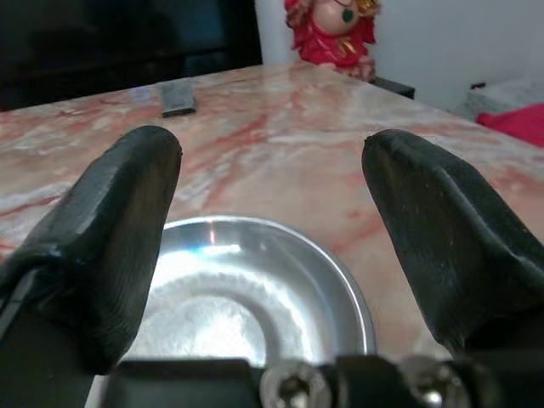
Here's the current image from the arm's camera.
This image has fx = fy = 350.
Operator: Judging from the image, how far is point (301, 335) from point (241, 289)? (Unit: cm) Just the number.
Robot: 4.9
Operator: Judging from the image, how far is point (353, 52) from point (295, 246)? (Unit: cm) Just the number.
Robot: 105.0
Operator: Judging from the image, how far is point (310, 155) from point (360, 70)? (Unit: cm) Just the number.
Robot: 86.0
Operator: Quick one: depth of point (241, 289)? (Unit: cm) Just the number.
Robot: 21.7
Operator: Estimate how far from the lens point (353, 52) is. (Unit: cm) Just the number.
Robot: 110.2
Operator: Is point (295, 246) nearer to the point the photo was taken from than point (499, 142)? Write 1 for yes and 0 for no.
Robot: 1
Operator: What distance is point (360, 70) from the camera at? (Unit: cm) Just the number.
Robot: 110.8
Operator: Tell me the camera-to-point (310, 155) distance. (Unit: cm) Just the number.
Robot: 37.3
